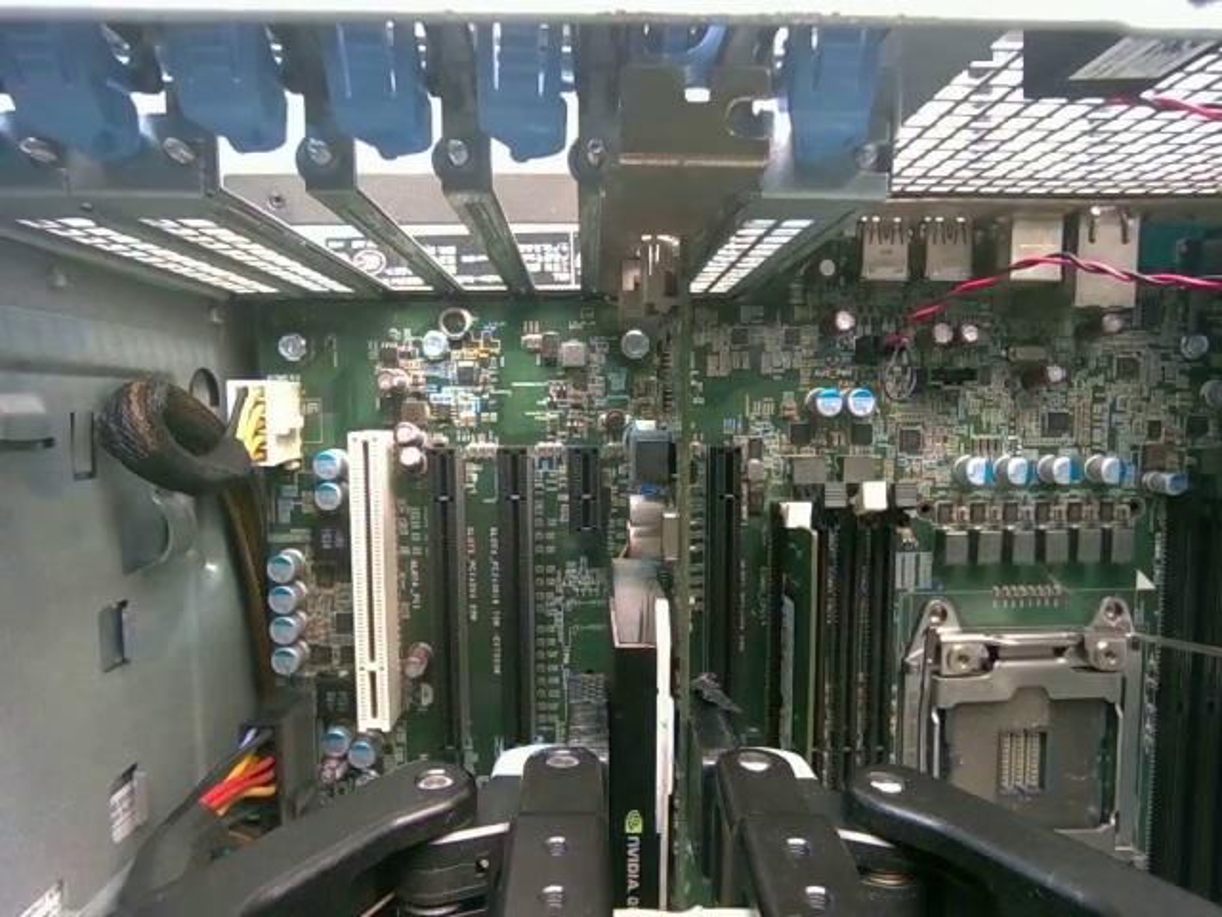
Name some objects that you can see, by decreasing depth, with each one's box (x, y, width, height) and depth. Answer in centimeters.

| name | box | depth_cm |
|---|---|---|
| green motherboard | [252, 269, 966, 637] | 22.9 |
| white expansion slot | [348, 432, 55, 300] | 21.3 |
| white power connector | [225, 380, 79, 86] | 20.0 |
| black cable bundle | [99, 376, 176, 323] | 15.9 |
| blue plastic latch | [630, 25, 96, 63] | 10.1 |
| blue plastic latch | [477, 25, 90, 137] | 10.0 |
| blue plastic latch | [783, 27, 103, 139] | 9.8 |
| blue plastic latch | [162, 25, 124, 128] | 9.7 |
| blue plastic latch | [0, 23, 141, 137] | 9.7 |
| blue plastic latch | [319, 23, 114, 136] | 9.5 |

